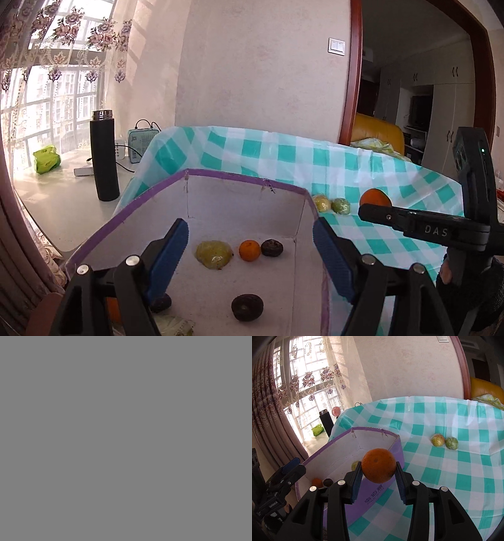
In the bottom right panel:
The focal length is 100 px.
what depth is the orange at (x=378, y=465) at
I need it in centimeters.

9.9 cm.

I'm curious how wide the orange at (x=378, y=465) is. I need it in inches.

Probably around 1.5 in.

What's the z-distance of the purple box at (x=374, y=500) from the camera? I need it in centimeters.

Maybe 22.4 cm.

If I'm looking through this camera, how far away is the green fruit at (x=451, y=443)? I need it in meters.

Close to 0.295 m.

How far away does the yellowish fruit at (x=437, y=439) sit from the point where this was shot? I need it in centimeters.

Close to 33.6 cm.

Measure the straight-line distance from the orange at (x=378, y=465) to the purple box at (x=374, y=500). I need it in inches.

Estimated: 7.2 in.

